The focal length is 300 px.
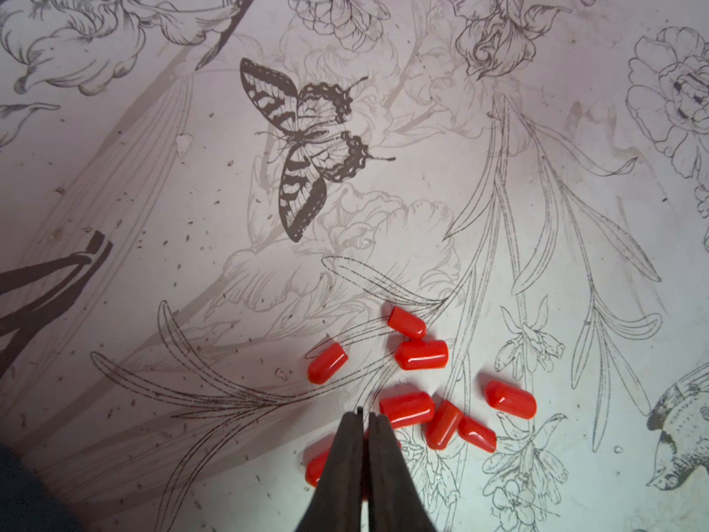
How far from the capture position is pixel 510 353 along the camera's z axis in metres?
0.15

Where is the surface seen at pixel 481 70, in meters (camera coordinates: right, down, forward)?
(0.074, -0.107, 0.170)

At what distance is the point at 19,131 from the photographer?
0.13 m

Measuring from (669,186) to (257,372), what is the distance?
0.845ft

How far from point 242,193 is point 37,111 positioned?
0.301 ft

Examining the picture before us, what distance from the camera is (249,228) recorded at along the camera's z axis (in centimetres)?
13.9

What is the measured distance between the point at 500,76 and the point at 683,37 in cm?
15.4

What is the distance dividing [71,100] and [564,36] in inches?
10.77

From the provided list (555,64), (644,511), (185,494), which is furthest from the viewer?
(555,64)

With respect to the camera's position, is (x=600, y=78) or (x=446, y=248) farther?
(x=600, y=78)

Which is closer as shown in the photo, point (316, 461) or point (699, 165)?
point (316, 461)

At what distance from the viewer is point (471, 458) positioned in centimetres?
13.7

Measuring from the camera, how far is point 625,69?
0.19 metres

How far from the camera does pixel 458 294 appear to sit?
0.484ft

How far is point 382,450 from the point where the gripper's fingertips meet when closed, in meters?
0.02

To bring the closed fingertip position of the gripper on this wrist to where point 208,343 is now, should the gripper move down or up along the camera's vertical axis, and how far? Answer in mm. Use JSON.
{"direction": "up", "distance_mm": 18}

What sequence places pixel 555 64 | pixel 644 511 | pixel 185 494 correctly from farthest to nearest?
pixel 555 64 > pixel 644 511 > pixel 185 494

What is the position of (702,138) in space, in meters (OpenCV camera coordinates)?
(0.229, -0.078, 0.185)

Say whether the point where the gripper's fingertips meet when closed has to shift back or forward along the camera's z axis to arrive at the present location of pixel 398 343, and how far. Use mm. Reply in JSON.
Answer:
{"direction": "forward", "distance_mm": 44}

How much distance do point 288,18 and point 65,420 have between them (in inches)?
7.79

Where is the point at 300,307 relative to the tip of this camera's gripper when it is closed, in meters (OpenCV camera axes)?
(-0.028, -0.032, 0.041)

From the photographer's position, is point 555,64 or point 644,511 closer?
point 644,511

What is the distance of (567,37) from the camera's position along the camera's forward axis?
0.600 ft

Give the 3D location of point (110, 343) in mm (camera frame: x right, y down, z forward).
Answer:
(-99, 29, 125)

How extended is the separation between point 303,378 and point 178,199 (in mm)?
93

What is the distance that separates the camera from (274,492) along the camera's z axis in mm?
125

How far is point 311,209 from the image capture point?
0.473 ft
